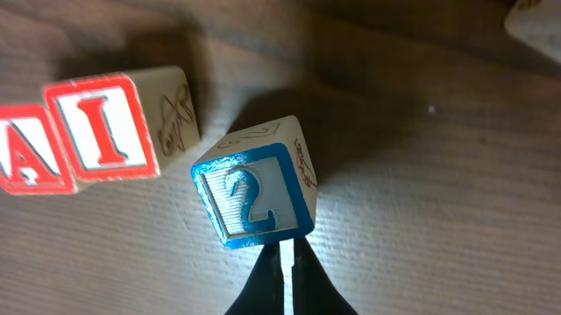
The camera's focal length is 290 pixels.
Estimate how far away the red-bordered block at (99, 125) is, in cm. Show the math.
Real size ≈ 3.0 cm
Opposite edges: (86, 78), (114, 179)
Apparent size = √((114 - 86)² + (179 - 78)²) = 105 px
Depth = focal length × real size / apparent size = 290 × 3.0 / 105 = 8.3 cm
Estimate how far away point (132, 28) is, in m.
0.10
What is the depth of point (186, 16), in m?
0.10
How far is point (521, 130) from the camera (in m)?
0.09
